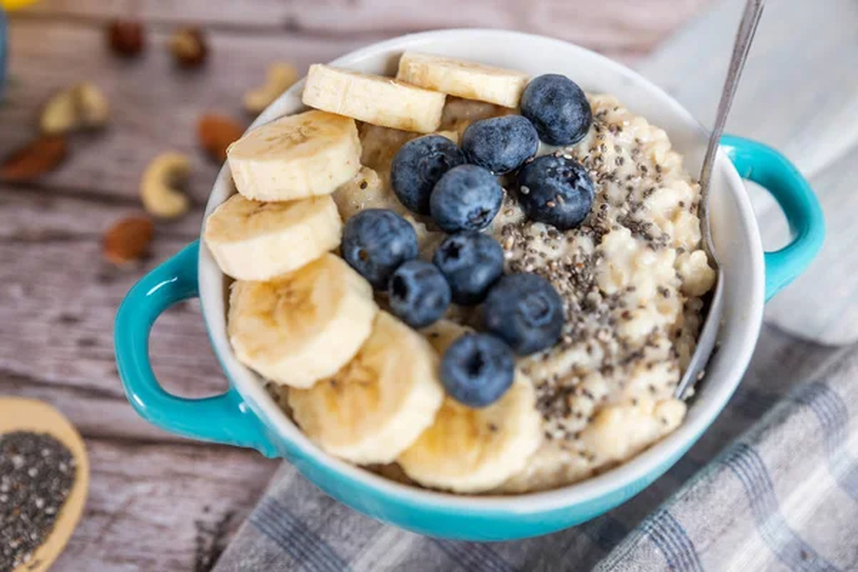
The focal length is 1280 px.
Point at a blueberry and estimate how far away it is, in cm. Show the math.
Position in the image: (378, 243)
Edges: (361, 275), (395, 213)
Apparent span = √((395 − 361)² + (275 − 213)²) = 71 px
True span ≈ 1.6 cm
Distance from the camera = focal length × true span ÷ apparent span = 1280 × 1.6 ÷ 71 = 28.8 cm
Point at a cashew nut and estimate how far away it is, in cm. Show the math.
Position in the image: (75, 109)
Edges: (40, 120), (106, 99)
Apparent span = √((106 − 40)² + (120 − 99)²) = 69 px
True span ≈ 2.4 cm
Distance from the camera = focal length × true span ÷ apparent span = 1280 × 2.4 ÷ 69 = 44.5 cm
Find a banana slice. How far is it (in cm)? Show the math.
Position in the image: (475, 435)
Edges: (444, 488), (518, 372)
Apparent span = √((518 − 444)² + (488 − 372)²) = 138 px
True span ≈ 3.0 cm
Distance from the camera = focal length × true span ÷ apparent span = 1280 × 3.0 ÷ 138 = 27.8 cm
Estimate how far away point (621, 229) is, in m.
0.31
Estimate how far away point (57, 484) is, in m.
0.36
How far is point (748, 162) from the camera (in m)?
0.34
